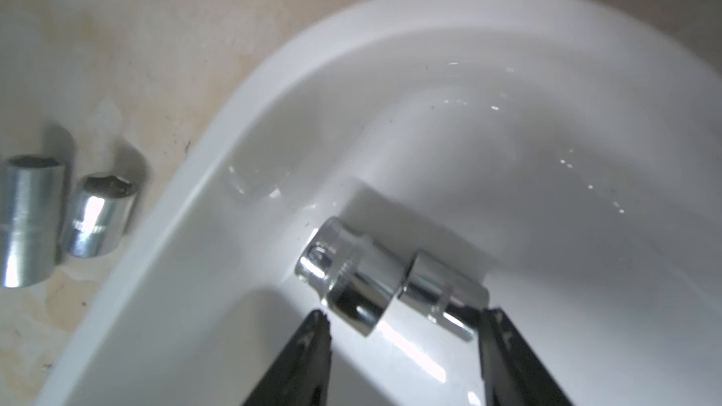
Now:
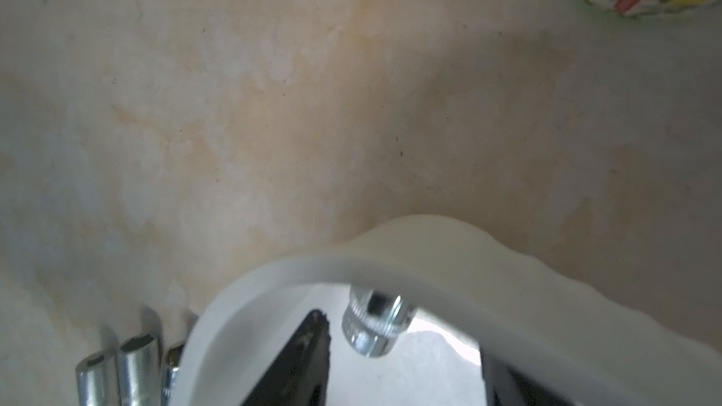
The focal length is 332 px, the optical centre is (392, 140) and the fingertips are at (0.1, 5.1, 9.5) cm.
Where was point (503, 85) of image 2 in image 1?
out of view
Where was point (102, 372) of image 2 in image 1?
out of view
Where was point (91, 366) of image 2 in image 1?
out of view
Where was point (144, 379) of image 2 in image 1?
[39, 207]
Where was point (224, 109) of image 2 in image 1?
out of view
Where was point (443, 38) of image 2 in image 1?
out of view
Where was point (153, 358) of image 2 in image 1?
[55, 186]
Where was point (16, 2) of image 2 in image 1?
out of view
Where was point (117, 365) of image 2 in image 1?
out of view
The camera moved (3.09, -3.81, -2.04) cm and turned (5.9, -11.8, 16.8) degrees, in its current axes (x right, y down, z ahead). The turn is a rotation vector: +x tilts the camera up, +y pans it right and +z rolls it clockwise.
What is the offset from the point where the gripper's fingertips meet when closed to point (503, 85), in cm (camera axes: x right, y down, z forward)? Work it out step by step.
Match in image 1: out of view, so can't triangulate
Estimated depth ≈ 10.8 cm
Right of the camera = (x - centre x) × depth / focal length = (503 - 392) × 10.8 / 332 = 3.6 cm
Down from the camera = (y - centre y) × depth / focal length = (85 - 140) × 10.8 / 332 = -1.8 cm
Offset = (right, down, depth) - fingertips = (3.6, -1.8, 10.8) - (0.1, 5.1, 9.5) = (3.5, -6.9, 1.3) cm
Would the fingertips close on that exact spot? no
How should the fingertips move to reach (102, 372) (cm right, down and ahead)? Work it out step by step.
Match in image 1: out of view, so can't triangulate
Estimated depth ≈ 16.9 cm
Right of the camera ≈ -14.9 cm
Down from the camera ≈ 11.1 cm
Offset = (right, down, depth) - fingertips = (-14.9, 11.1, 16.9) - (0.1, 5.1, 9.5) = (-15.0, 6.0, 7.4) cm
Would the fingertips close on that exact spot? no
